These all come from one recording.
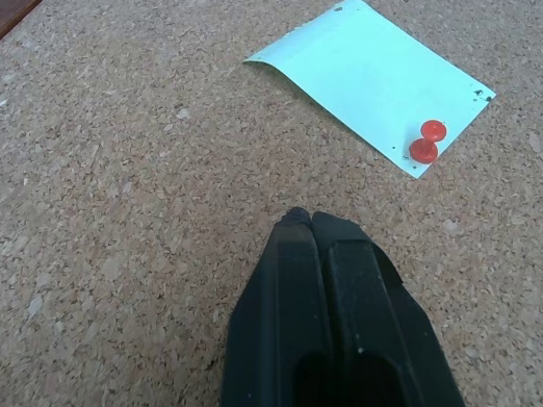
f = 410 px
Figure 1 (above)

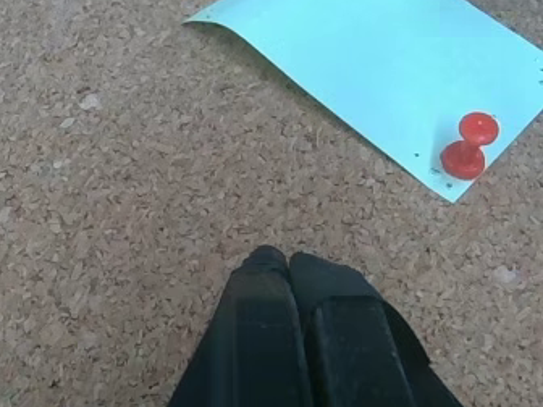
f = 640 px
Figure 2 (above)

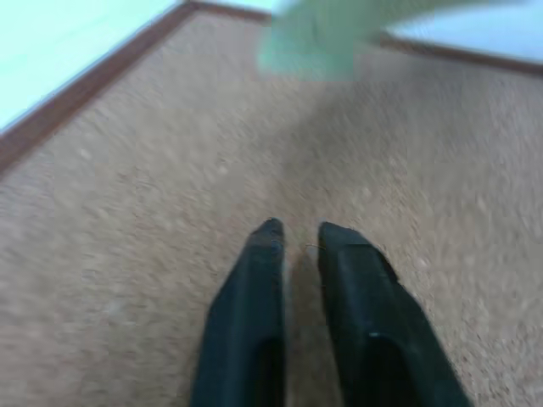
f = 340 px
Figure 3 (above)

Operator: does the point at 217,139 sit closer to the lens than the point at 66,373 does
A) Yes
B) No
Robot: B
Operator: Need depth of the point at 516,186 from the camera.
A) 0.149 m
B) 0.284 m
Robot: A
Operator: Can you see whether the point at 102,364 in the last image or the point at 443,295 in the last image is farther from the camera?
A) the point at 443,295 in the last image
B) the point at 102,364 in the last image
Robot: A
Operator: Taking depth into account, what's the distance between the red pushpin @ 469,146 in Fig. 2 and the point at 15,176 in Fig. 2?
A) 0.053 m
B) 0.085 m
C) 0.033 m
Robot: B
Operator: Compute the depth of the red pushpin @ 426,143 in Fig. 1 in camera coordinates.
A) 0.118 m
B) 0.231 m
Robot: A
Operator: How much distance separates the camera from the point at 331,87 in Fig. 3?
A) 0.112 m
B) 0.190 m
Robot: B
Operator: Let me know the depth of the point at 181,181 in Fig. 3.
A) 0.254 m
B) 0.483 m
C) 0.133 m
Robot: C
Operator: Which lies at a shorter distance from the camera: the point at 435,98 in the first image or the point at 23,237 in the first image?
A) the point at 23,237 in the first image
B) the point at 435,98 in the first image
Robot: A
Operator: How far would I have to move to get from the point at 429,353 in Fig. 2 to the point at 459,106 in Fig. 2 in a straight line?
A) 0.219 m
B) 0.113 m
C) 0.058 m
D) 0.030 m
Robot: C
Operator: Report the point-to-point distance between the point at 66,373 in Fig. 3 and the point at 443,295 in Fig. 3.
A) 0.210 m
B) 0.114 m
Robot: B
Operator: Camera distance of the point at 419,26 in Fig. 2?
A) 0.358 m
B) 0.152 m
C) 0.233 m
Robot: B
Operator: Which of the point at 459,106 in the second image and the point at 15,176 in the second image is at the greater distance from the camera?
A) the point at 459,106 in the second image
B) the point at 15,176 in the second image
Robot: A
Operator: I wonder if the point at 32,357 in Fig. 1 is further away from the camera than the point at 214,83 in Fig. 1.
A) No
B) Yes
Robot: A
